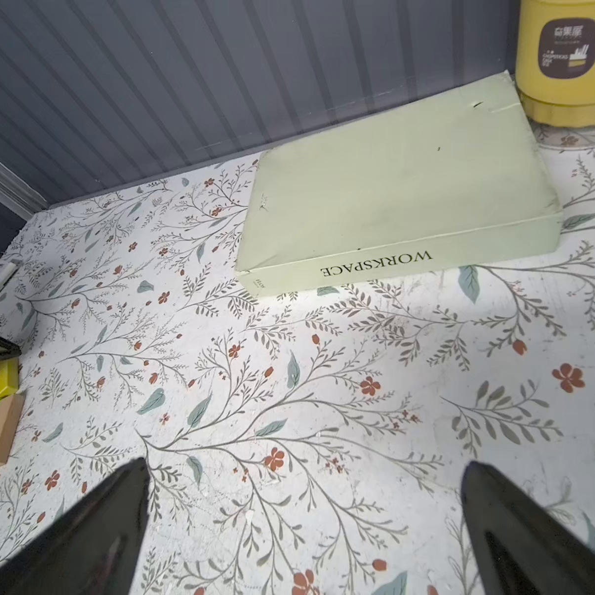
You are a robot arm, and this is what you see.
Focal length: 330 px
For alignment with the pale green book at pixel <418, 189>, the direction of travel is right.
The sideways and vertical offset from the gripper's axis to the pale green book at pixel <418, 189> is 92 millimeters right and 33 millimeters up.
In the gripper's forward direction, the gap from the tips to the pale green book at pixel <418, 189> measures 235 millimeters.
